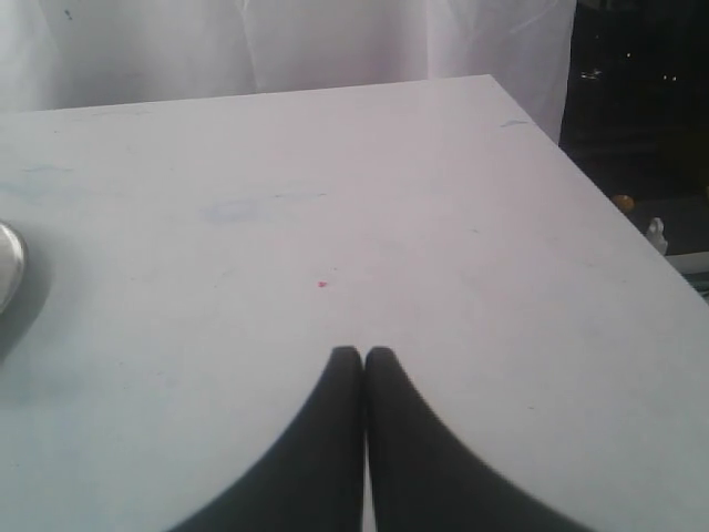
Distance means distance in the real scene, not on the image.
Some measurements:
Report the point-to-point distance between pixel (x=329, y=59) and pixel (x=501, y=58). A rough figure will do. around 0.22 m
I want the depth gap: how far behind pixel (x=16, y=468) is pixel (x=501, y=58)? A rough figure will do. around 0.44 m
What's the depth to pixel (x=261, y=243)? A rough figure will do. around 0.41 m
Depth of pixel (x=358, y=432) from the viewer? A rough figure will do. around 0.09 m
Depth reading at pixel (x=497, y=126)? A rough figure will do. around 0.55 m
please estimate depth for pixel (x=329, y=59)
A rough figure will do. around 0.70 m
